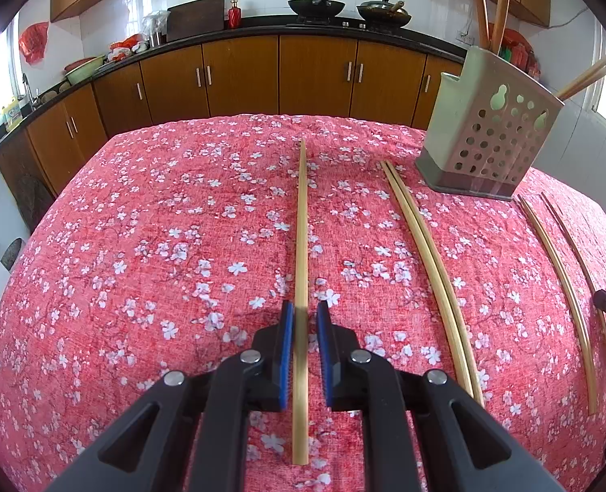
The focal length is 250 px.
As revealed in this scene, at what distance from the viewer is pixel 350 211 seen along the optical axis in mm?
184

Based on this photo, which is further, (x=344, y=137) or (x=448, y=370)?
(x=344, y=137)

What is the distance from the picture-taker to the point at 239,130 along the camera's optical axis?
26.9cm

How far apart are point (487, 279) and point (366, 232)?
0.335 feet

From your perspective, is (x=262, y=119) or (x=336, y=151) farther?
(x=262, y=119)

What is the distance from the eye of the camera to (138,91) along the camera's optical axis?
96.4cm

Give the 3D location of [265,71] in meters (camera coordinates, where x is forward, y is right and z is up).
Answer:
(1.006, -0.190, 0.870)

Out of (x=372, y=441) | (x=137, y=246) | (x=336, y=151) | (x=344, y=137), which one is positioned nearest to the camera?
(x=372, y=441)

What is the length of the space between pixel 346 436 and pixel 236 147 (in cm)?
26.0

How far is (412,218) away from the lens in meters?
0.175

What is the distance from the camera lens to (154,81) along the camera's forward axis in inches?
37.24

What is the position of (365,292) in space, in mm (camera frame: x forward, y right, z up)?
(140, 36, -27)

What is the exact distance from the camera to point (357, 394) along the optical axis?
2.59 inches

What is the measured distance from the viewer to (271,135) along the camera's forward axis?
259mm

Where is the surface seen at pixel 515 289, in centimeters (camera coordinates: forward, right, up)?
(14.0, 16.7, -3.3)

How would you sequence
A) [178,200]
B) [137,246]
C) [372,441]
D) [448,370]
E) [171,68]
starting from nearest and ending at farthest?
[372,441] → [448,370] → [137,246] → [178,200] → [171,68]

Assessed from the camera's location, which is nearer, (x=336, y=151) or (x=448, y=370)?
(x=448, y=370)

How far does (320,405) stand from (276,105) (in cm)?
135.0

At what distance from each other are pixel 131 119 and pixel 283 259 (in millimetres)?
1597

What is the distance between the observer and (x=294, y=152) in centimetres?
23.6

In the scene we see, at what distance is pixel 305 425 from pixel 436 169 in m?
0.228

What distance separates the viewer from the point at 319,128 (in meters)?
0.273

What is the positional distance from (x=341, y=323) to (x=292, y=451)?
72 mm
